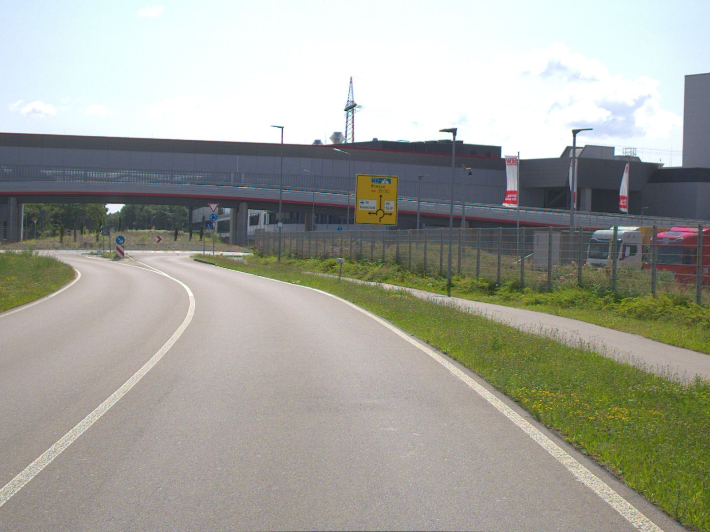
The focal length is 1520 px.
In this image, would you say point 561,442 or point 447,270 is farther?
point 447,270

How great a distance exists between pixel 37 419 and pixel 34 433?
0.96 metres

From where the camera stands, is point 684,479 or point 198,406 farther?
point 198,406

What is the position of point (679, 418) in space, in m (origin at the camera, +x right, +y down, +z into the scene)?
(2.77, 1.30, 13.00)

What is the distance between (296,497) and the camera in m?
9.11

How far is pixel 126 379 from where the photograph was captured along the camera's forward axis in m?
16.4

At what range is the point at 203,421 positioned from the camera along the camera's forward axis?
41.2 feet

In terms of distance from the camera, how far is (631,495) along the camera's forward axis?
920 cm

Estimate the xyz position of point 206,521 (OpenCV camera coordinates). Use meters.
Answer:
(-0.81, 1.38, 8.27)

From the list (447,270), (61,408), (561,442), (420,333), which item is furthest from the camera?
(447,270)

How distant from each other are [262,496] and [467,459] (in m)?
2.08

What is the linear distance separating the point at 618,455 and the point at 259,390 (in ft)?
17.1

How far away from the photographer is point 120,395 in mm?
14718

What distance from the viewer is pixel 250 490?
9319 mm

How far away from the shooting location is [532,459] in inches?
418

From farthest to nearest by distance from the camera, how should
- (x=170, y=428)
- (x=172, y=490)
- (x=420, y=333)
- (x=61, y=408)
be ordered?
(x=420, y=333) → (x=61, y=408) → (x=170, y=428) → (x=172, y=490)

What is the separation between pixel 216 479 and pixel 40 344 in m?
12.5

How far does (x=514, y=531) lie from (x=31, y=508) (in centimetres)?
275

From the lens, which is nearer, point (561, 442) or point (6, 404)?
point (561, 442)

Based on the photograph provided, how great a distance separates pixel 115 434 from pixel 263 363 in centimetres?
665

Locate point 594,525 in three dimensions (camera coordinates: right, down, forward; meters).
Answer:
(1.30, 1.40, 8.25)

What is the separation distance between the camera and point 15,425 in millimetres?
12361

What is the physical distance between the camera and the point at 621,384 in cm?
1552
